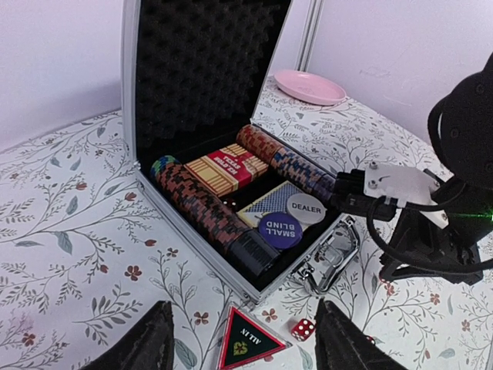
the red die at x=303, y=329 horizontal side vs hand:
Right.
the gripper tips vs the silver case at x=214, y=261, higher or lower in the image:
Lower.
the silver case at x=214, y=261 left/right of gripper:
Left.
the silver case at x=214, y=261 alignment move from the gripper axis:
2.8 cm left and 8.2 cm down.
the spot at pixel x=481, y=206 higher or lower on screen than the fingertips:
Higher.
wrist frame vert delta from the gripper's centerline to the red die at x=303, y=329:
12.1 cm down.
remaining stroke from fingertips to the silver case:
11.8 cm.
